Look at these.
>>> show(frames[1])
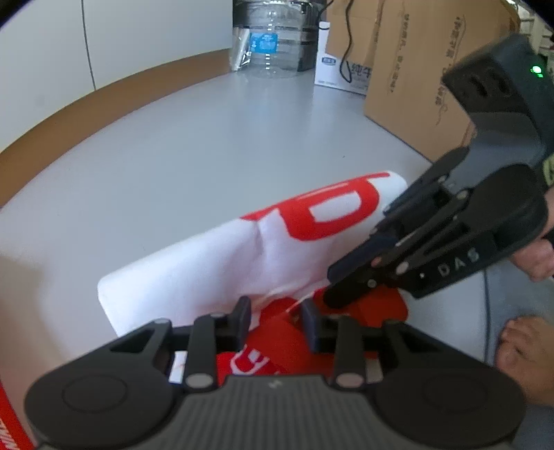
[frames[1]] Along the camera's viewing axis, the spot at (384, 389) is 5.3 centimetres out.
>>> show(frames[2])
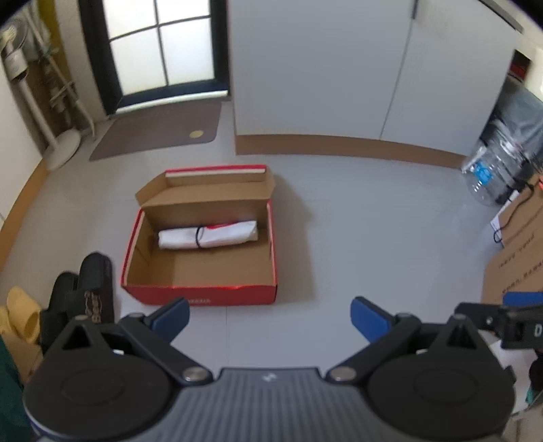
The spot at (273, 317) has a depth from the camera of 51.8 centimetres.
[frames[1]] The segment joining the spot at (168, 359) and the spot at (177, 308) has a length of 5.0 centimetres.
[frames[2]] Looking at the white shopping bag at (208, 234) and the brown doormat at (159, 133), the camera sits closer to the white shopping bag.
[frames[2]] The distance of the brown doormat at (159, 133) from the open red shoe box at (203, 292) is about 79.4 centimetres.
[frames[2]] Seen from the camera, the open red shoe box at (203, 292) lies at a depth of 45.1 centimetres.
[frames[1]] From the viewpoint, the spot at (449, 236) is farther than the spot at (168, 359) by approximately 2.0 centimetres.
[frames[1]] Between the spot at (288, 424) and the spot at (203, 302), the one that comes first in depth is the spot at (288, 424).
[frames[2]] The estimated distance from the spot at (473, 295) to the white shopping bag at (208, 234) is 75.4 centimetres.
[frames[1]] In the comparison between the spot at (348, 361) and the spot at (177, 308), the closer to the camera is the spot at (348, 361).
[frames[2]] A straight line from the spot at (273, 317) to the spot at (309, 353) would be 11.1 centimetres long.
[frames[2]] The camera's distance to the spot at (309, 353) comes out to 47.2 centimetres.
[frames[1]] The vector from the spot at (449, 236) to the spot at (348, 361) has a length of 7.8 centimetres.
